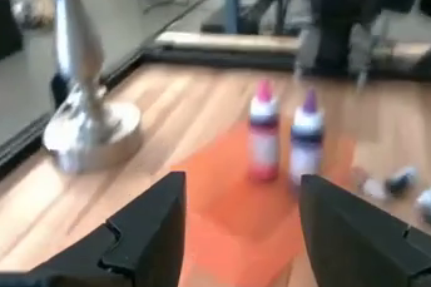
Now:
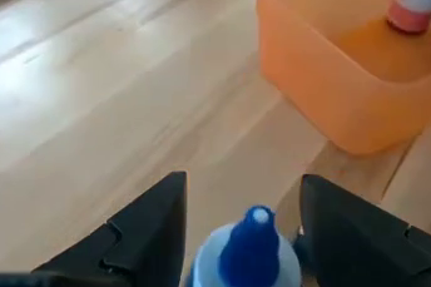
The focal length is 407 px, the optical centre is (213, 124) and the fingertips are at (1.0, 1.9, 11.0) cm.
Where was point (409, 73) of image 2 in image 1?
[274, 219]
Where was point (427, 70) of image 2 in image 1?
[286, 206]
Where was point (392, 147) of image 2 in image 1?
[278, 276]
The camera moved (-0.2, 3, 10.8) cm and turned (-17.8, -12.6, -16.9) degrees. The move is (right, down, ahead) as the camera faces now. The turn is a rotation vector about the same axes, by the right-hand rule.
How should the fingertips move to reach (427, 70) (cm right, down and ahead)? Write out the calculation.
Same point in image 1: (286, 206)
Lens distortion: small
With the camera's turn undone = (286, 206) rotated by (17.8, 12.6, 16.9) degrees = (370, 113)
Parallax in x = 370 - 427 = -57 px
Pixels from centre = 370 - 213 = 157 px
Depth = (focal length * move right - pixels from centre * move ahead) / parallax = (407 * (-0.2) - 157 * 10.8) / (-57) = (-81.4 - 1695.6) / (-57) = -1777 / (-57) = 31.2 cm
Right of the camera: about 16.6 cm
Down from the camera: about -4.1 cm
From the fingertips = (right, down, depth) - fingertips = (16.6, -4.1, 31.2) - (1.0, 1.9, 11.0) = (15.6, -6.0, 20.2) cm
Would the fingertips close on that exact spot? no
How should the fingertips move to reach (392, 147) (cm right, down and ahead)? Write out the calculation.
Same point in image 1: (278, 276)
Lens distortion: small
With the camera's turn undone = (278, 276) rotated by (17.8, 12.6, 16.9) degrees = (337, 173)
Parallax in x = 337 - 392 = -55 px
Pixels from centre = 337 - 213 = 124 px
Depth = (focal length * move right - pixels from centre * move ahead) / parallax = (407 * (-0.2) - 124 * 10.8) / (-55) = (-81.4 - 1339.2) / (-55) = -1420.6 / (-55) = 25.8 cm
Right of the camera: about 11.5 cm
Down from the camera: about 1.5 cm
From the fingertips = (right, down, depth) - fingertips = (11.5, 1.5, 25.8) - (1.0, 1.9, 11.0) = (10.5, -0.4, 14.8) cm
Would the fingertips close on that exact spot? no
